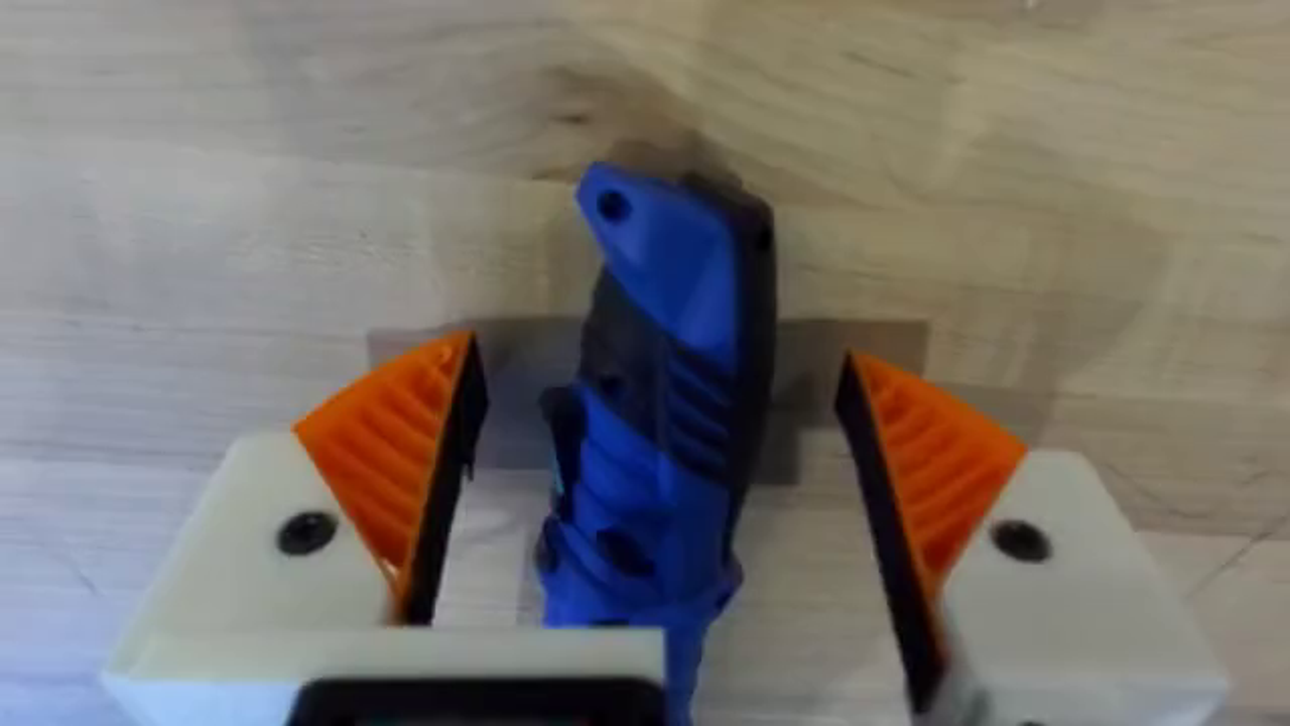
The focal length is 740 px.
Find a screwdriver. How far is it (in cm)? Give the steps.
Location: (662, 436)
Endpoints: (551, 429), (754, 461)
Apparent span = √((754 - 551)² + (461 - 429)²) = 206 px
Actual span ≈ 5.1 cm
Distance = focal length × actual span / apparent span = 740 × 5.1 / 206 = 18.3 cm
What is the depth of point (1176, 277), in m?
0.20
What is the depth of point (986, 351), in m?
0.21
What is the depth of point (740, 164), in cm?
18.9
